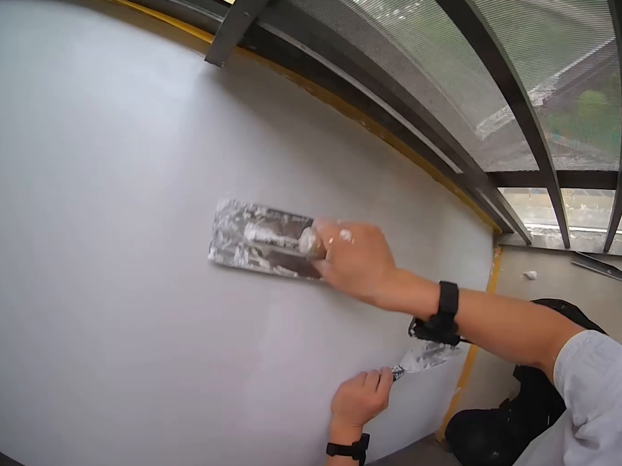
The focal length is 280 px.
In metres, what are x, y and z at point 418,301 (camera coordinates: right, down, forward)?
(0.115, 0.075, 0.280)

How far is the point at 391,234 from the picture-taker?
47.8 cm

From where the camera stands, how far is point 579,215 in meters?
0.50

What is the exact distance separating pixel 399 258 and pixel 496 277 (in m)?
0.48

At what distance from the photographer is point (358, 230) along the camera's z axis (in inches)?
12.16

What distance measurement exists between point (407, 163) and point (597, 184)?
1.745ft

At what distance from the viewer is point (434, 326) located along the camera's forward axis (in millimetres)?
281

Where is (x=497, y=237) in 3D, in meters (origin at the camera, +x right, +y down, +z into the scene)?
(0.577, 0.018, 0.723)

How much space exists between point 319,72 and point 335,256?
0.23 meters

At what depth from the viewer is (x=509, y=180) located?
382 mm

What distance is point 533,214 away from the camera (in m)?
0.64

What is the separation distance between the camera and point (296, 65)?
299mm

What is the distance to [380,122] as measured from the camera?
0.38m

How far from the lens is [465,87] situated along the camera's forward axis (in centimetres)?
35.5

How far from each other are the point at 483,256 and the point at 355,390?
552 mm

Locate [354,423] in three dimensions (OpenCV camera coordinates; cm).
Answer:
(6.6, 33.3, 39.8)
